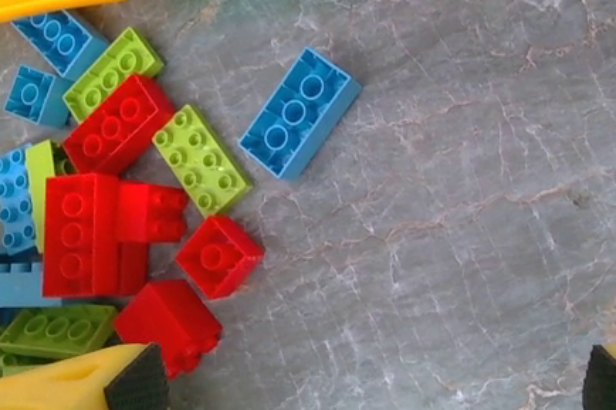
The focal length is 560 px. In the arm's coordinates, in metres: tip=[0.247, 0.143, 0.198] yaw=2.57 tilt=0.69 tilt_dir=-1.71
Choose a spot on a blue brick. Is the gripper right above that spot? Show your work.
Blue brick: at (317, 91)
Where the gripper would land: (497, 292)
Offset right in the image ≈ -0.089 m
Offset up in the image ≈ 0.103 m
Image right, in the arm's axes = (cos(yaw), sin(yaw)) = (cos(2.57), sin(2.57)) = (-0.841, 0.541)
Image up, in the arm's axes = (-sin(yaw), cos(yaw)) = (-0.541, -0.841)
Move = offset right · image right + offset up · image up = -0.089 · (-0.841, 0.541) + 0.103 · (-0.541, -0.841) = (0.019, -0.135) m
Target = tip + move = (0.247, 0.143) + (0.019, -0.135) = (0.266, 0.008) m
Distance to move = √(0.019² + (-0.135)²) = 0.136 m
Lined up (within 0.02 m)? 0.136 ≥ 0.02, so no
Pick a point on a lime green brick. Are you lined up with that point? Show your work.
Lime green brick: at (190, 148)
Where the gripper would land: (497, 292)
Offset right in the image ≈ -0.168 m
Offset up in the image ≈ 0.077 m
Image right, in the arm's axes = (cos(yaw), sin(yaw)) = (cos(2.57), sin(2.57)) = (-0.841, 0.541)
Image up, in the arm's axes = (-sin(yaw), cos(yaw)) = (-0.541, -0.841)
Move = offset right · image right + offset up · image up = -0.168 · (-0.841, 0.541) + 0.077 · (-0.541, -0.841) = (0.100, -0.156) m
Target = tip + move = (0.247, 0.143) + (0.100, -0.156) = (0.347, -0.013) m
Distance to move = √(0.100² + (-0.156)²) = 0.185 m
Lined up (within 0.02 m)? 0.185 ≥ 0.02, so no
